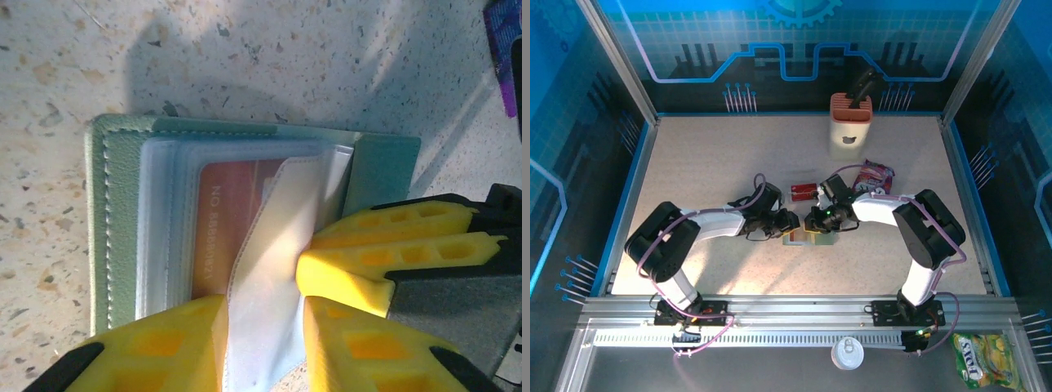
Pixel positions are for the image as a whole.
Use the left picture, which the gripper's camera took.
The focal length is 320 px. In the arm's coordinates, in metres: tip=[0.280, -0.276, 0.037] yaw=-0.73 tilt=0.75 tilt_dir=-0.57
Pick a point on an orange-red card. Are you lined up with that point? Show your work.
Orange-red card: pixel (228, 212)
Going straight down, the gripper lands at: (237, 290)
Gap right in the image ≈ -0.003 m
Gap up in the image ≈ 0.028 m
Image right, in the arm's axes = (cos(yaw), sin(yaw)) = (cos(-0.73), sin(-0.73)) = (0.745, -0.667)
Image up, in the arm's axes = (-sin(yaw), cos(yaw)) = (0.667, 0.745)
Move = gap right · image right + gap up · image up = -0.003 · (0.745, -0.667) + 0.028 · (0.667, 0.745) = (0.016, 0.023) m
Goal = tip + move = (0.280, -0.276) + (0.016, 0.023) = (0.296, -0.253) m
Length of the move = √(0.016² + 0.023²) = 0.028 m
Lined up (within 0.02 m)? 0.028 ≥ 0.02, so no
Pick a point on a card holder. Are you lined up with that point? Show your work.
Card holder: pixel (122, 212)
Going straight down, the gripper lands at: (237, 290)
Gap right in the image ≈ -0.029 m
Gap up in the image ≈ 0.034 m
Image right, in the arm's axes = (cos(yaw), sin(yaw)) = (cos(-0.73), sin(-0.73)) = (0.745, -0.667)
Image up, in the arm's axes = (-sin(yaw), cos(yaw)) = (0.667, 0.745)
Move = gap right · image right + gap up · image up = -0.029 · (0.745, -0.667) + 0.034 · (0.667, 0.745) = (0.001, 0.045) m
Goal = tip + move = (0.280, -0.276) + (0.001, 0.045) = (0.281, -0.231) m
Length of the move = √(0.001² + 0.045²) = 0.045 m
Lined up (within 0.02 m)? 0.045 ≥ 0.02, so no
